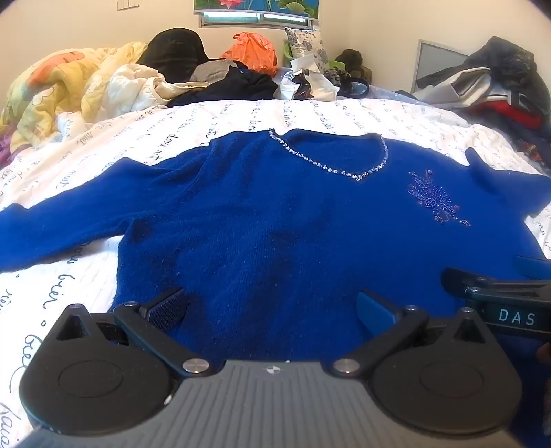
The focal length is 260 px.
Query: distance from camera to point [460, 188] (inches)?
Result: 10.3
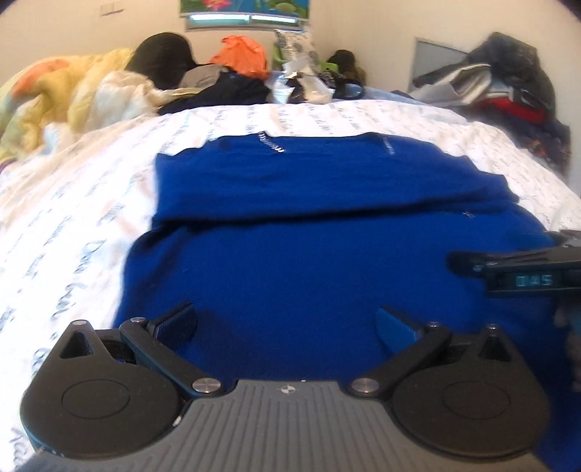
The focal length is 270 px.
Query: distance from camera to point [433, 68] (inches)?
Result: 66.0
